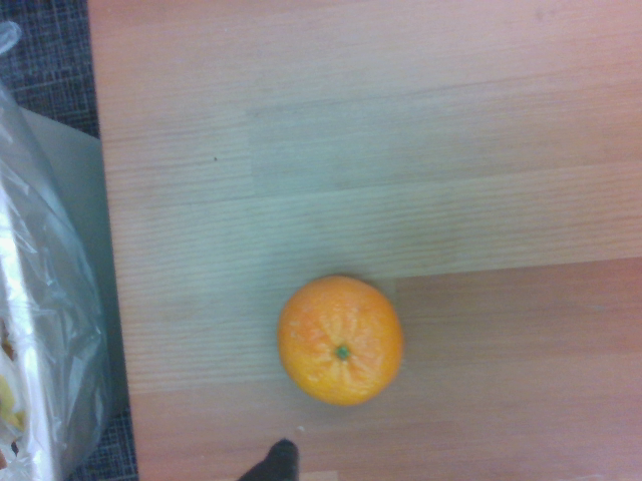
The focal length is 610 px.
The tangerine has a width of 5.2 cm.
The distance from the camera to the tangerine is 24.3 cm.
